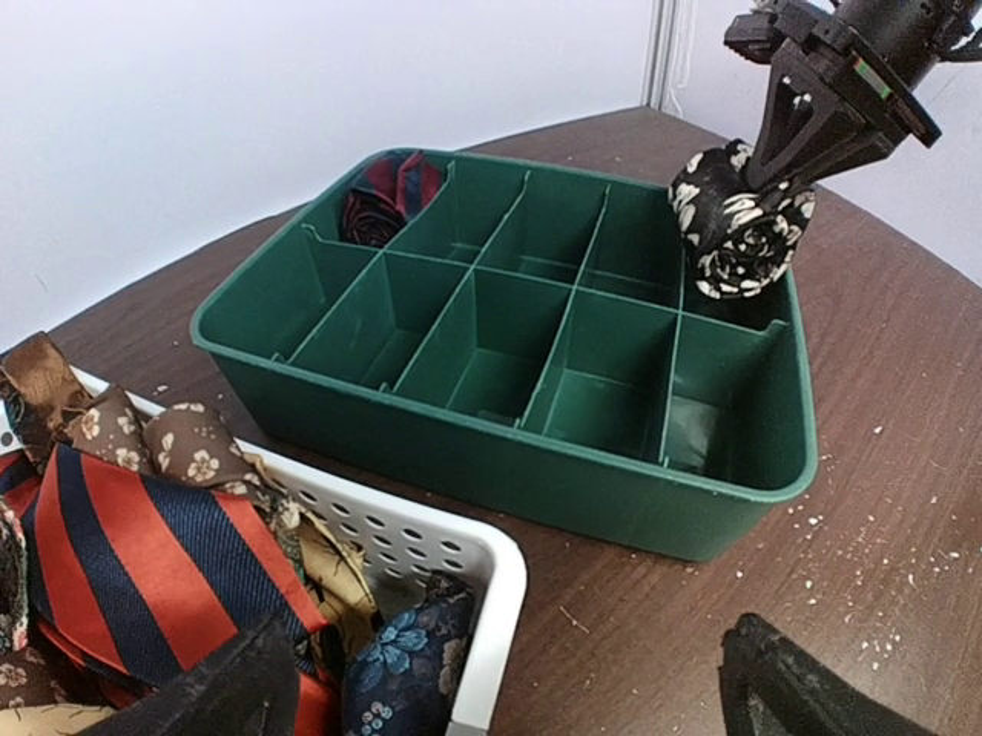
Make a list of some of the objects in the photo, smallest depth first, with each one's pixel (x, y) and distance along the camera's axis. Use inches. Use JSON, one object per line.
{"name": "red navy striped necktie", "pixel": [137, 578], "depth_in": 5.0}
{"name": "white plastic basket", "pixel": [401, 538], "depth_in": 7.2}
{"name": "green plastic divided box", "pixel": [537, 344], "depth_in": 12.5}
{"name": "red navy striped necktie", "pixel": [395, 187], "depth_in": 13.0}

